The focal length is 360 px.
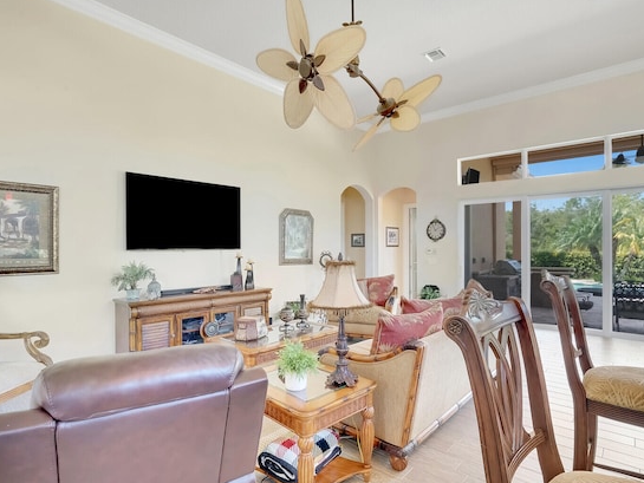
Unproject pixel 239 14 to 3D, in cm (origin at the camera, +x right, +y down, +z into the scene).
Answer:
(-89, -246, 394)

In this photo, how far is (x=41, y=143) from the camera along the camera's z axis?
11.7 ft

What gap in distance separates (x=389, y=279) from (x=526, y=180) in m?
2.78

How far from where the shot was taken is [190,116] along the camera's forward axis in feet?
15.3

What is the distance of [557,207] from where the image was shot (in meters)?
5.61

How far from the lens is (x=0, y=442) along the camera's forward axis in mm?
805

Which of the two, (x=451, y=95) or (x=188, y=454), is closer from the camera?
(x=188, y=454)

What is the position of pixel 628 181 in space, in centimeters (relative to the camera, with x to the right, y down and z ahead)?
(428, -84, 497)

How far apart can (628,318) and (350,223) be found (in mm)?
5200

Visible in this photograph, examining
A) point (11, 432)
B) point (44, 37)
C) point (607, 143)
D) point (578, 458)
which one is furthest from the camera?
point (607, 143)

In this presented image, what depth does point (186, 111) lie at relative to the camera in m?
4.63

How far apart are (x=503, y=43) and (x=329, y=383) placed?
4585 mm

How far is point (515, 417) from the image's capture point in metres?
1.17

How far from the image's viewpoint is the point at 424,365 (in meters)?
2.12

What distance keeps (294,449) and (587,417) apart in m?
1.51

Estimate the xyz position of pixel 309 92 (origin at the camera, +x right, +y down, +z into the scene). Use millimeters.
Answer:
(-84, -989, 2403)

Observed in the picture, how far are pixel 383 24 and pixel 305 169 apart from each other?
2645mm

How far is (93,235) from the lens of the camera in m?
3.87

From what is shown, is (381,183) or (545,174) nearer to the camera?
(545,174)

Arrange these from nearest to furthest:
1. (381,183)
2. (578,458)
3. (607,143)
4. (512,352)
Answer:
(512,352), (578,458), (607,143), (381,183)

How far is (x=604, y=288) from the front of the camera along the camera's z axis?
520 centimetres

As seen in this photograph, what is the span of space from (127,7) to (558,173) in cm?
616

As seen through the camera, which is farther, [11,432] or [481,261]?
[481,261]
